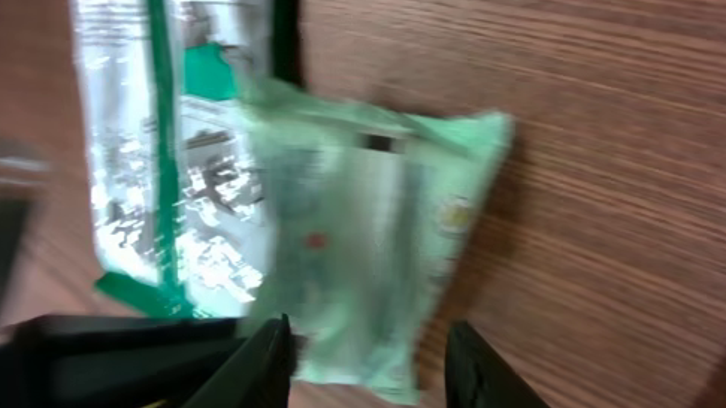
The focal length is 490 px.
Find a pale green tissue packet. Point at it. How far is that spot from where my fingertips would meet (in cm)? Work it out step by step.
Where the fingertips would meet: pixel (366, 342), depth: about 9.5 cm
Pale green tissue packet: pixel (380, 174), depth: about 15.9 cm
Forward = object depth - fingertip depth = 15.9 - 9.5 = 6.4 cm
Right of the fingertips: about 0.4 cm
Down from the fingertips: about -3.2 cm
Distance = sqrt(forward^2 + right^2 + down^2) = sqrt(6.4^2 + 0.4^2 + (-3.2)^2) = 7.2 cm
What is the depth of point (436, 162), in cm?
15.4
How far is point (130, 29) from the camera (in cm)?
21.4
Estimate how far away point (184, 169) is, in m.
0.213
